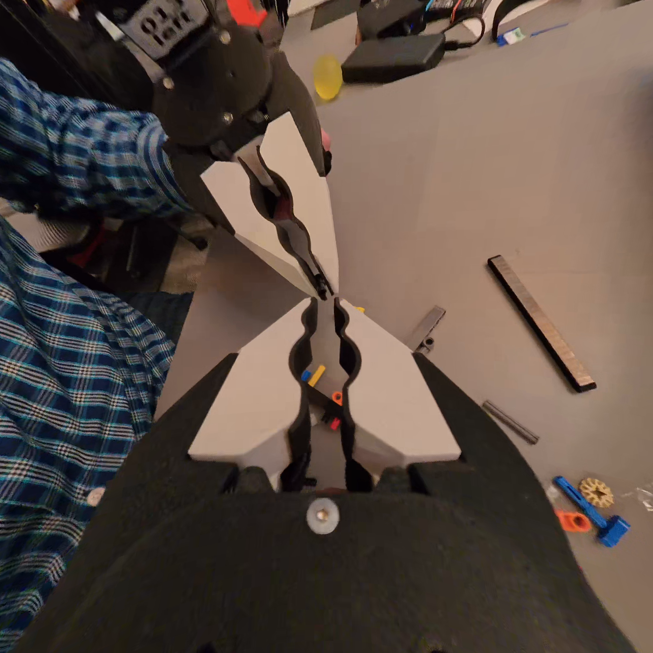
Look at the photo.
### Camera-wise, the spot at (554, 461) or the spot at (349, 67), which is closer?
spot at (554, 461)

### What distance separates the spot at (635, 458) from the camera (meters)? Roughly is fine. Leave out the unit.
0.14

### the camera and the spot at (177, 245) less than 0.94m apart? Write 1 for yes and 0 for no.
0

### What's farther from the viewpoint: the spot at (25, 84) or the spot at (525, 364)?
spot at (25, 84)

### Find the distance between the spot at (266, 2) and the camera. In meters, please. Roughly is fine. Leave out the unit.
1.37

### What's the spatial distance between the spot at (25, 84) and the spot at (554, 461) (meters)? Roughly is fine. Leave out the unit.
0.53

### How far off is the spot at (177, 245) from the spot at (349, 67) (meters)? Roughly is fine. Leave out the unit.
1.50

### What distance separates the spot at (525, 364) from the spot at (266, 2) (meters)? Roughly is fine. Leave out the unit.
2.08

